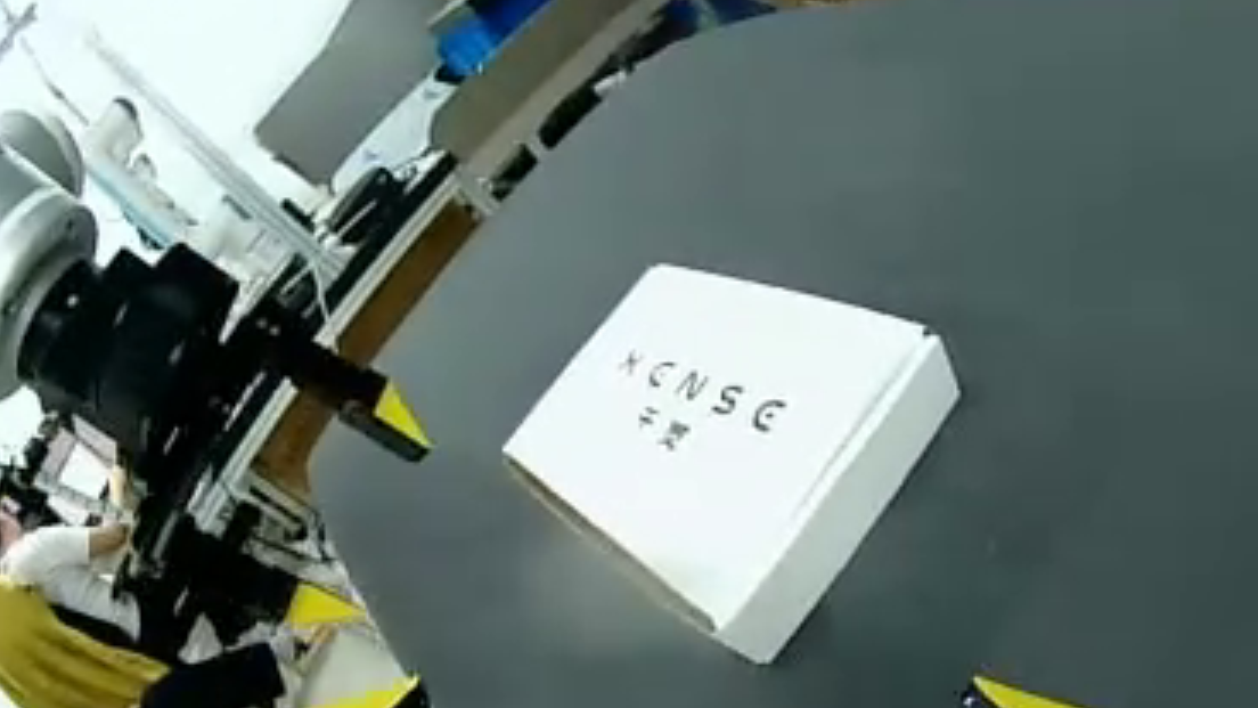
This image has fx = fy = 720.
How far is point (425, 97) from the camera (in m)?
2.36
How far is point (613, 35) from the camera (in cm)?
201.0
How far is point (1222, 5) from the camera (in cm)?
31.7
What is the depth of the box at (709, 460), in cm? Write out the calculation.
Real size ≈ 13.5 cm
Edge pixels: (632, 560), (834, 301)
Size in pixels = √((834 - 632)² + (560 - 301)²) = 328 px
Distance = focal length · real size / size in pixels = 720 · 13.5 / 328 = 29.6 cm
